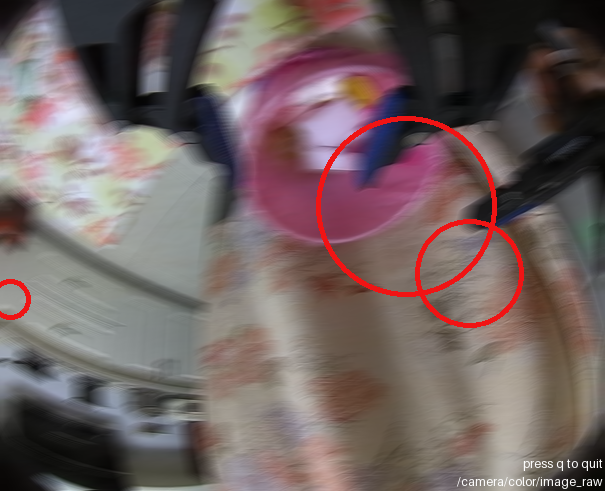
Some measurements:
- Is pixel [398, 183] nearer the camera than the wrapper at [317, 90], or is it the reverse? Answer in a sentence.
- Of pixel [398, 183] and the wrapper at [317, 90], nearest the camera position is the wrapper at [317, 90].
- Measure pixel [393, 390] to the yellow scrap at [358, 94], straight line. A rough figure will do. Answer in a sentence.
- Pixel [393, 390] and the yellow scrap at [358, 94] sit about 399 millimetres from each other.
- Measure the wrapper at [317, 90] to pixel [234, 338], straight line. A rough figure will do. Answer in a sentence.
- From the wrapper at [317, 90] to pixel [234, 338] it is 443 millimetres.
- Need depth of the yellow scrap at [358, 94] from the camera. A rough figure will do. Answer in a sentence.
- The yellow scrap at [358, 94] lies at roughly 280 millimetres from the camera.
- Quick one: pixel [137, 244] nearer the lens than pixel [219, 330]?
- no
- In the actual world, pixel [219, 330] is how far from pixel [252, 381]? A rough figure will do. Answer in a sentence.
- The distance of pixel [219, 330] from pixel [252, 381] is about 148 millimetres.
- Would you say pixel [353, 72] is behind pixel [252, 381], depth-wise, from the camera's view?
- no
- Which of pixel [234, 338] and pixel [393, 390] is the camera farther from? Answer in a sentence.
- Between pixel [234, 338] and pixel [393, 390], the one lying at greater depth is pixel [234, 338].
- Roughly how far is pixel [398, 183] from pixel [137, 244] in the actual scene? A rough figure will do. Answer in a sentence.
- Pixel [398, 183] and pixel [137, 244] are 1433 millimetres apart.
